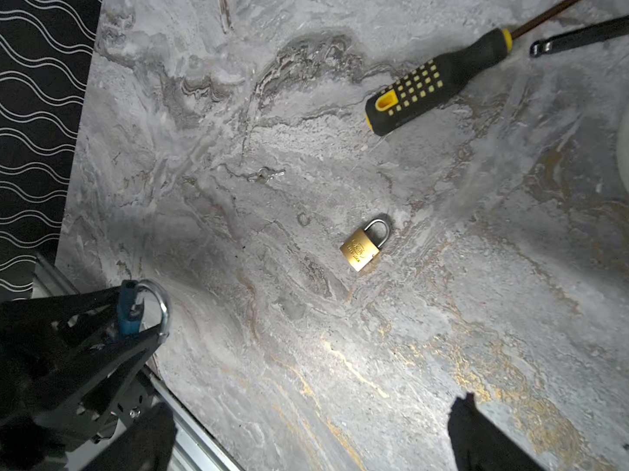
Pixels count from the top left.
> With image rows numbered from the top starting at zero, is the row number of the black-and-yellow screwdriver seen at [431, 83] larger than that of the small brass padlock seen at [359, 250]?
no
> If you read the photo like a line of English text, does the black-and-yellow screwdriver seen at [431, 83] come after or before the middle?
after
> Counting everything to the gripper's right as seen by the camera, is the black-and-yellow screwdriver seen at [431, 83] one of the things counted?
yes
